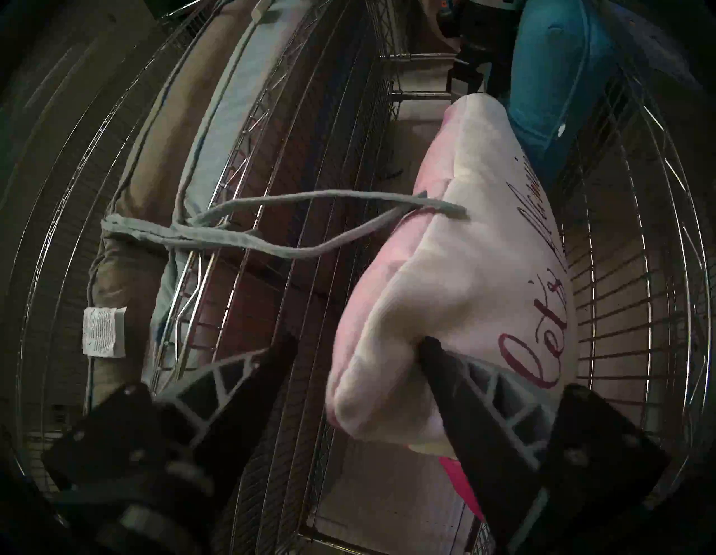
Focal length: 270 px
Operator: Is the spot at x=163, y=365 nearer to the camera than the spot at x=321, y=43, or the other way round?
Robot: the spot at x=163, y=365
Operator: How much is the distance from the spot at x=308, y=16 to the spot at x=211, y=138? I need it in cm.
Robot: 21.9 centimetres
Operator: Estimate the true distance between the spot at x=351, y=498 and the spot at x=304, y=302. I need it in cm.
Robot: 53.9 centimetres
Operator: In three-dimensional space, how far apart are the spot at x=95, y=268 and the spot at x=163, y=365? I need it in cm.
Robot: 17.7 centimetres
